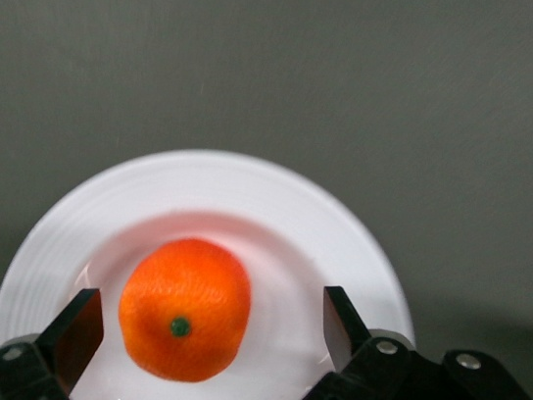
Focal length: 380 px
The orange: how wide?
61 mm
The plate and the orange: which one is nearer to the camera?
The orange
